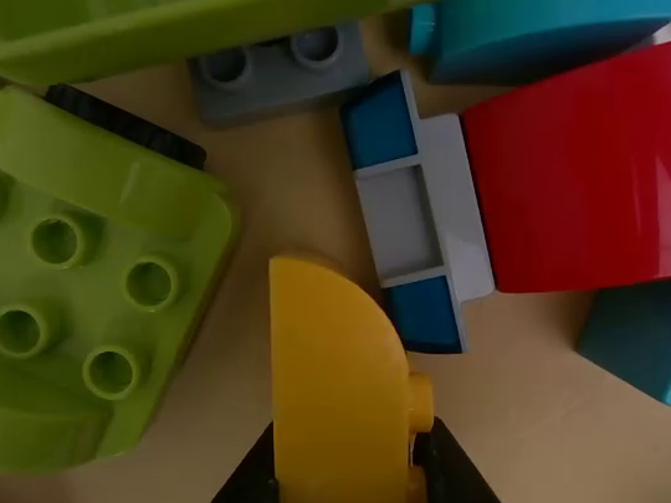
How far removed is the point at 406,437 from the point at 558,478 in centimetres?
5.5

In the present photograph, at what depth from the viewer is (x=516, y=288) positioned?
0.080 m

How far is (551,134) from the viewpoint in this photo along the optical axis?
0.073 metres

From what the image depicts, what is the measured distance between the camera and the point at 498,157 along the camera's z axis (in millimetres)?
78

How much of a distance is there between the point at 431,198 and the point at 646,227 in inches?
1.27

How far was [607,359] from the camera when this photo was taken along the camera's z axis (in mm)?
87

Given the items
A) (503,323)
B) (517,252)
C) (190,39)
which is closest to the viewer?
(190,39)

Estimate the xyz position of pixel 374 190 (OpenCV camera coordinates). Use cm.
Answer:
(0.7, -1.1, 8.6)

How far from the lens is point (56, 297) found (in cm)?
8.0

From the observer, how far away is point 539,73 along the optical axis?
9.1 cm

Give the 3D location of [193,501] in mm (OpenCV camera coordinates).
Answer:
(-31, 54, 103)

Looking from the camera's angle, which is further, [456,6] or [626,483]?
[626,483]

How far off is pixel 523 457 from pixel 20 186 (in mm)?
108

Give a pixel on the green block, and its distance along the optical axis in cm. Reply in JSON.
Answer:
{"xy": [87, 296], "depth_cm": 8.0}

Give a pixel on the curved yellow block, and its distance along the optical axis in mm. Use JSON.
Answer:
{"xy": [337, 401], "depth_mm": 65}

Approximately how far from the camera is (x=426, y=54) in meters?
0.090

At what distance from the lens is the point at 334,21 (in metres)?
0.064

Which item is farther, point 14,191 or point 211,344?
point 211,344
